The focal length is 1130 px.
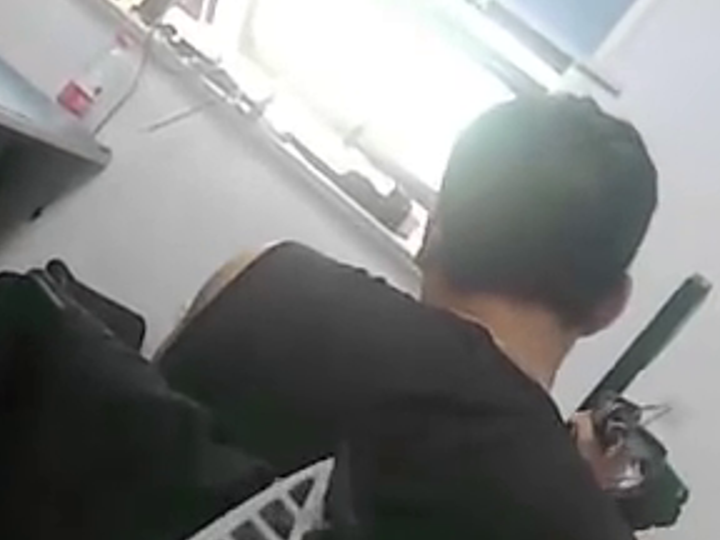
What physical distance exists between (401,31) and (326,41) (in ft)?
0.398

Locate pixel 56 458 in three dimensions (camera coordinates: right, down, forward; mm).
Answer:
(-168, 105, 650)

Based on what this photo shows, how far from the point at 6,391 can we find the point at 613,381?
758 millimetres

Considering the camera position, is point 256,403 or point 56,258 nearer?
point 256,403

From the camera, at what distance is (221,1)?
1.837 m

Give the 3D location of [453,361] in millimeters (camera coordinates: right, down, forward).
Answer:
(61, 59, 733)

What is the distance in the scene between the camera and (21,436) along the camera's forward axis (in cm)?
66.3

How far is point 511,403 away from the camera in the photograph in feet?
2.381

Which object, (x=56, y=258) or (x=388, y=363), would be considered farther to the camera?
(x=56, y=258)

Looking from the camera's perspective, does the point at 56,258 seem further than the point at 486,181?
Yes

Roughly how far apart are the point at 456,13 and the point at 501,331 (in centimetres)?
94.7

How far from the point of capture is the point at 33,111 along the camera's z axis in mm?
1775

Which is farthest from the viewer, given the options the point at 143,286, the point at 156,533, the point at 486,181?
the point at 143,286

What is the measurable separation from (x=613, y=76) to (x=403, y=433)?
1098 mm

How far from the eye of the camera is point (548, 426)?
0.736 meters

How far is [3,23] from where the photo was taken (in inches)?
77.03

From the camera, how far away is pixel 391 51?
5.674ft

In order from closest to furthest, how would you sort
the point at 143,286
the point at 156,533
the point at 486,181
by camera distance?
1. the point at 156,533
2. the point at 486,181
3. the point at 143,286

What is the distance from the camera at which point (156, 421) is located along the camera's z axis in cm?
63.2

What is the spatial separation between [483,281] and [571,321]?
7.4 centimetres

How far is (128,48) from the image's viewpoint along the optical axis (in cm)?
187.8

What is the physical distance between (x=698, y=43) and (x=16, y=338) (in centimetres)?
123.9

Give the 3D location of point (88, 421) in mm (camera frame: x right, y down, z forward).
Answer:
(-149, 84, 646)
